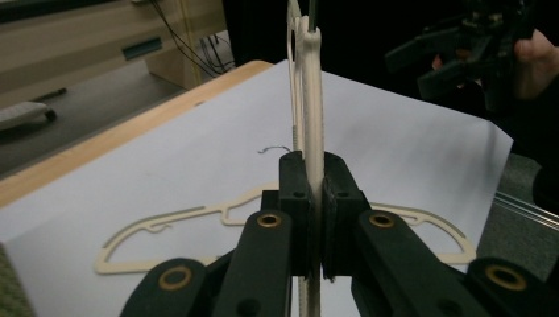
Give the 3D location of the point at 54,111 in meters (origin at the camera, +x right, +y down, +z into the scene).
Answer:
(-1.349, -0.282, 1.699)

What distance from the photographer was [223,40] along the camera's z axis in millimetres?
2059

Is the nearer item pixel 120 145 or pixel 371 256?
pixel 371 256

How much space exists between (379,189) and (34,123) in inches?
77.79

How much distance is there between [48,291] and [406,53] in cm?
47.6

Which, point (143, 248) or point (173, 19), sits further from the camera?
point (173, 19)

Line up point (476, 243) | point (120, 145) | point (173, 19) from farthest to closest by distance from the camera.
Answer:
point (173, 19)
point (120, 145)
point (476, 243)

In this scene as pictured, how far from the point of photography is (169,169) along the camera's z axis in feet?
1.394

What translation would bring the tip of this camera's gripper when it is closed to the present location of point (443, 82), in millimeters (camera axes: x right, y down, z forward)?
(146, -79, 156)

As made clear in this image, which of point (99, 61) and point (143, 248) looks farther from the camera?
point (99, 61)

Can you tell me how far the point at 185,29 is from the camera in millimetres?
1585

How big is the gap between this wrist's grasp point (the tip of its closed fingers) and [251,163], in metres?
0.323

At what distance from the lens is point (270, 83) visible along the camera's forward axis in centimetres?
62.2

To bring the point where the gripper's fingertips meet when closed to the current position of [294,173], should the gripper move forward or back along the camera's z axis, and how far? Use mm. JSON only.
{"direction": "back", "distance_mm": 20}

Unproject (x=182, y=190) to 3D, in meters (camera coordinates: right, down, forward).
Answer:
(-0.134, 0.044, 0.393)

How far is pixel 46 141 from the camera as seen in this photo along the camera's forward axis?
4.856 ft

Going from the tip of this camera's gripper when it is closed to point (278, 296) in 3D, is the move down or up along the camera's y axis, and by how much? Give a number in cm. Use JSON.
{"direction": "down", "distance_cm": 1.7}

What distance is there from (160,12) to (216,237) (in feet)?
4.828

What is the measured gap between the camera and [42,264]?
314 mm

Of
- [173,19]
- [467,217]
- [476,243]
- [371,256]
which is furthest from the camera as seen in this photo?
[173,19]

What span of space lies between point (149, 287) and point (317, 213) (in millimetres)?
52

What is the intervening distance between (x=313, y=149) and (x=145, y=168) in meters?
0.402

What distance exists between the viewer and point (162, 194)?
1.272 ft

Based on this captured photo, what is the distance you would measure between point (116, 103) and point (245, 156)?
1664 mm

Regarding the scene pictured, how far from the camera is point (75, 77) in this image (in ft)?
4.229

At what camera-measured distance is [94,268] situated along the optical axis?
1.010 ft

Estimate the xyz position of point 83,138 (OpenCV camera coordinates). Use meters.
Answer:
(-1.036, -0.109, 1.499)
